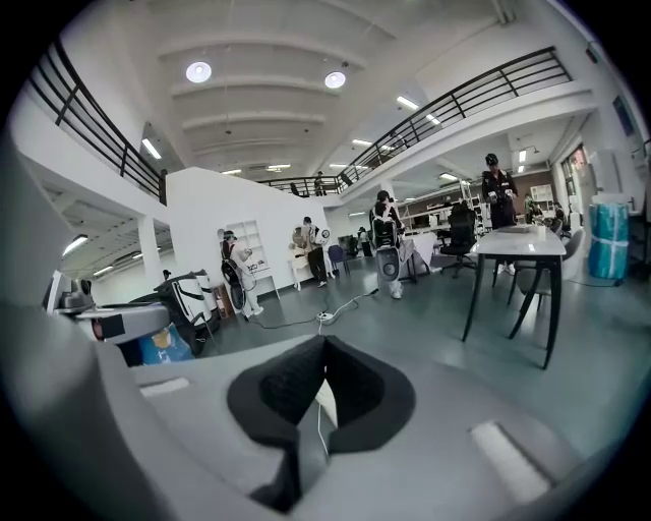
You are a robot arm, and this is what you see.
* **farther one between the surface at 231,268 and the surface at 398,338:** surface at 231,268
* **depth of the surface at 190,226 (meters):** 2.76
* **the surface at 190,226 ↔ the surface at 270,241 distance (meters):** 1.91
* **nearer the camera, the surface at 237,145 or the surface at 393,283:** surface at 393,283
* **measured depth of the surface at 270,241 (meters):** 3.63
